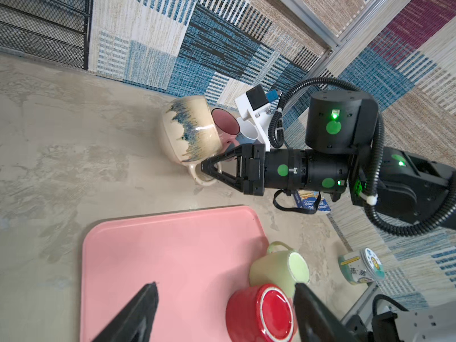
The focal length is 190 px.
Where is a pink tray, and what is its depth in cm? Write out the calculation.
Pixel: (194, 252)
Opposite edges: (82, 274), (247, 274)
Size in pixels = 247 − 82 = 165 px
Real size ≈ 29.7 cm
Depth = focal length × real size / size in pixels = 190 × 29.7 / 165 = 34.2 cm
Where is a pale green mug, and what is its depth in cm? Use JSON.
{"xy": [281, 268], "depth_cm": 35.7}
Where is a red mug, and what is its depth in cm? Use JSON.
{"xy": [260, 315], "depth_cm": 29.3}
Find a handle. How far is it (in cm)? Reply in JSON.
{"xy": [275, 242], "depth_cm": 45.9}
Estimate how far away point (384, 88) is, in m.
0.651
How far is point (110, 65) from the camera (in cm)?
52.7
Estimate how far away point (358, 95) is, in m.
0.217
